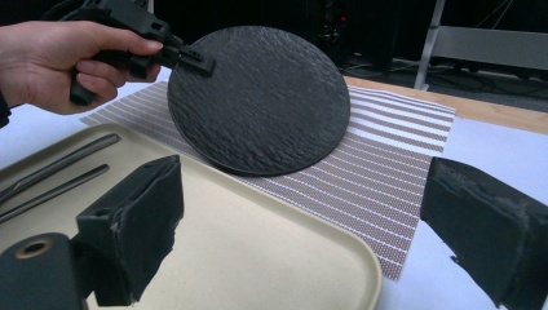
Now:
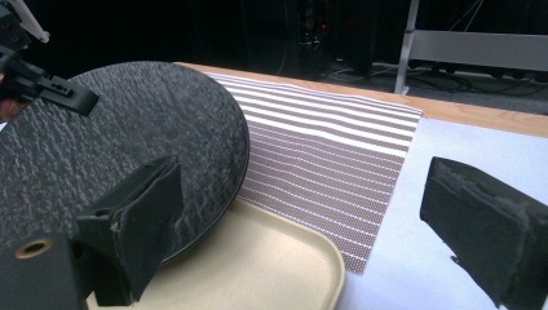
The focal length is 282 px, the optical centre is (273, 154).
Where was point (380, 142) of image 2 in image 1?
[412, 141]
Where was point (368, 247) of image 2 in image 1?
[404, 251]
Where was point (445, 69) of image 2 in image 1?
[468, 68]
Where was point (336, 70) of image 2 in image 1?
[353, 65]
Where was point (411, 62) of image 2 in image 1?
[433, 59]
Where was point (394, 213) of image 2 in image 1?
hidden
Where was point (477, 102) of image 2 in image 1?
[500, 104]
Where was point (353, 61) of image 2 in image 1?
[372, 56]
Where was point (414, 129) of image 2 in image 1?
[448, 129]
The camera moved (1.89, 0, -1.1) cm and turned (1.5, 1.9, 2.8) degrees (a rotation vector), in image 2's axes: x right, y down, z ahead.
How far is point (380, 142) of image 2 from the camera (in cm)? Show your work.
Same point in image 1: (412, 141)
Lens distortion: small
With the camera's turn undone = (412, 141) rotated by (-1.5, -1.9, -2.8) degrees = (400, 142)
Disparity in x = 400 - 380 = 20 px
Pixels from centre = 400 - 273 = 127 px
Depth = (focal length * move right - pixels from centre * move ahead) / disparity = (282 * 1.89 - 127 * (-1.1)) / 20 = (532.98 - (-139.7)) / 20 = 672.68 / 20 = 33.6 cm
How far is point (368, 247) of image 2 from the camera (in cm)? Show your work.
Same point in image 1: (404, 251)
Lens distortion: small
With the camera's turn undone = (404, 251) rotated by (-1.5, -1.9, -2.8) degrees = (399, 252)
Disparity in x = 399 - 368 = 31 px
Pixels from centre = 399 - 273 = 126 px
Depth = (focal length * move right - pixels from centre * move ahead) / disparity = (282 * 1.89 - 126 * (-1.1)) / 31 = (532.98 - (-138.6)) / 31 = 671.58 / 31 = 21.7 cm
